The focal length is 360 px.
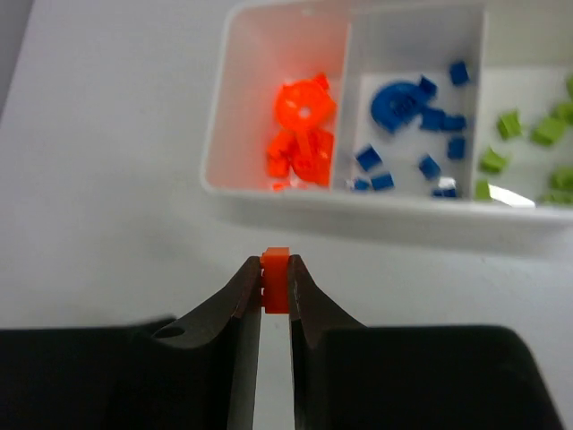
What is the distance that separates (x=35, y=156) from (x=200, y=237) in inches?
11.08

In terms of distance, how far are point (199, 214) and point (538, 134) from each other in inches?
11.44

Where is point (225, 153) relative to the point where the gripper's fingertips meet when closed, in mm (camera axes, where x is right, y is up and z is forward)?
(-41, 66, 113)

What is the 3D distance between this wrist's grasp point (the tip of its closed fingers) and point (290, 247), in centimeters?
16.5

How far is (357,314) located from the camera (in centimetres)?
28.6

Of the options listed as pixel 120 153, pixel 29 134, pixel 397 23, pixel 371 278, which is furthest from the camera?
pixel 29 134

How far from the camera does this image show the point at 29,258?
1.410 feet

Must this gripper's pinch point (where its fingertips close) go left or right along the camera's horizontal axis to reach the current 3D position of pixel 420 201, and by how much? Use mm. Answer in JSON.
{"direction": "right", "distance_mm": 79}

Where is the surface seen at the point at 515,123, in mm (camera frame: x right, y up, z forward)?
(163, 68, 252)

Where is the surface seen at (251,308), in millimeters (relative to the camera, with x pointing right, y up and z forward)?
(-10, -25, 98)

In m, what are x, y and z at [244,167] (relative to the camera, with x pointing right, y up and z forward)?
(-0.035, 0.040, 0.286)

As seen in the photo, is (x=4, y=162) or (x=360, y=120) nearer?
(x=360, y=120)

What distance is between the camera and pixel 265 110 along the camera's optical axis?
310 millimetres

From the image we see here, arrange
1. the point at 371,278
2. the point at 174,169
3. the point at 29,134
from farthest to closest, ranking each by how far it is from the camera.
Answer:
the point at 29,134 > the point at 174,169 > the point at 371,278

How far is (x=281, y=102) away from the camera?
315mm

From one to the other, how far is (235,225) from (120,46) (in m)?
0.282

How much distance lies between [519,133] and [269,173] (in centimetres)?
19.8

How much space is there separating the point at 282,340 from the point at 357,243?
0.348 ft

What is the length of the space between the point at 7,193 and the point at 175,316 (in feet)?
1.031

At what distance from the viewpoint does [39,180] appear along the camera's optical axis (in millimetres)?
444

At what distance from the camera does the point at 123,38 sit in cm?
42.9

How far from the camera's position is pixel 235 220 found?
0.338m

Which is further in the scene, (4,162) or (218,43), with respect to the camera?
(4,162)

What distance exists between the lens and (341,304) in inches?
11.50

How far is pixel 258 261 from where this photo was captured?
0.446 ft

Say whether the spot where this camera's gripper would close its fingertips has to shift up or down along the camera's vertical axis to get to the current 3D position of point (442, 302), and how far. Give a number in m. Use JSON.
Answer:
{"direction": "down", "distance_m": 0.045}

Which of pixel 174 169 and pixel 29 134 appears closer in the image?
pixel 174 169
